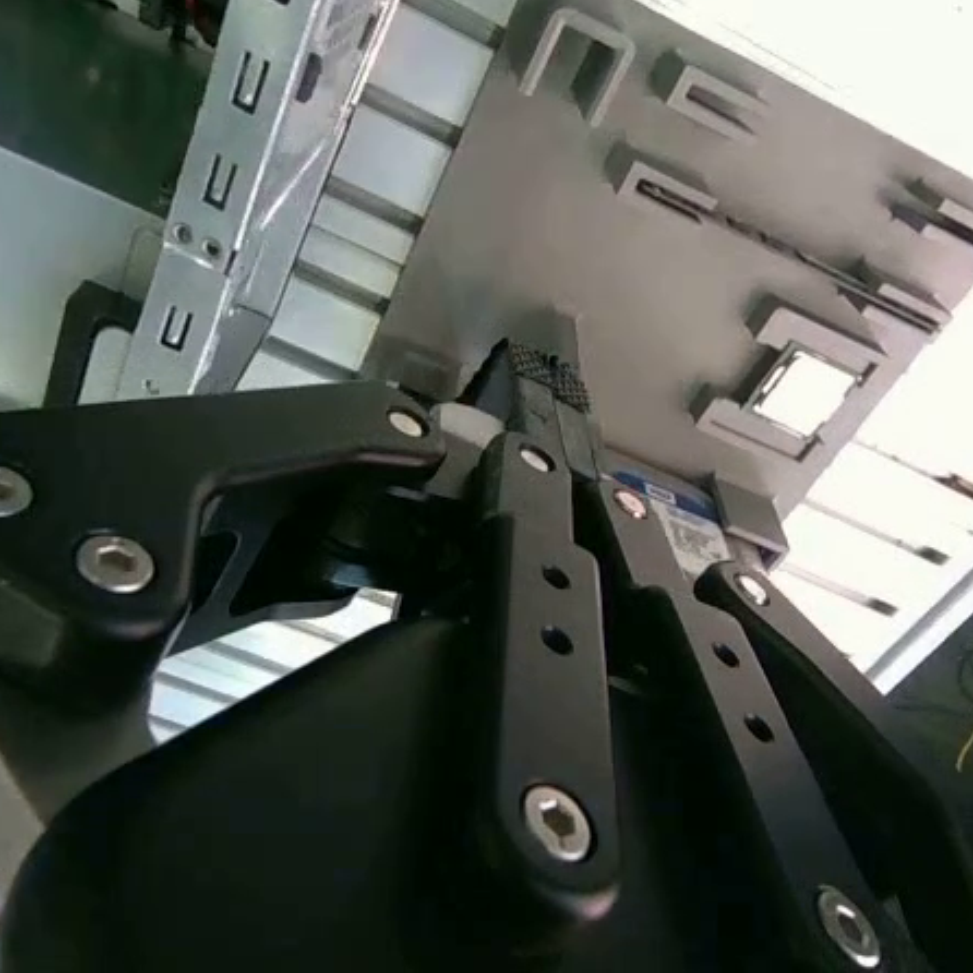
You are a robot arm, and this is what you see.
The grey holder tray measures 215 millimetres across.
